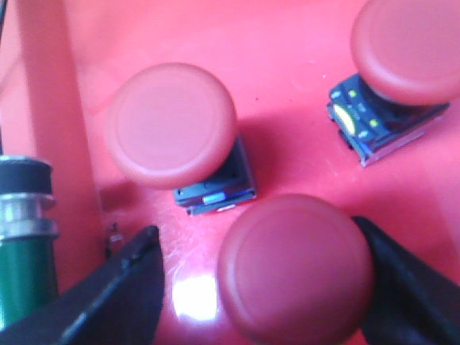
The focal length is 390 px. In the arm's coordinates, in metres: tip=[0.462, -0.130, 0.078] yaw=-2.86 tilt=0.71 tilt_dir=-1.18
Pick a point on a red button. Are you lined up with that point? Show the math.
Red button: at (423, 37)
Spot straight below the gripper: (261, 252)
Gap right in the picture ≈ 0.048 m
Gap up in the picture ≈ 0.056 m
Picture right, in the arm's axes = (cos(yaw), sin(yaw)) = (cos(-2.86), sin(-2.86)) = (-0.961, -0.278)
Picture up, in the arm's axes = (-sin(yaw), cos(yaw)) = (0.278, -0.961)
Move = gap right × picture right + gap up × picture up = 0.048 × (-0.961, -0.278) + 0.056 × (0.278, -0.961) = (-0.031, -0.067) m
Target = tip + move = (0.462, -0.130) + (-0.031, -0.067) = (0.431, -0.197) m
Distance to move = √((-0.031)² + (-0.067)²) = 0.074 m
Lined up (within 0.02 m)? 0.074 ≥ 0.02, so no
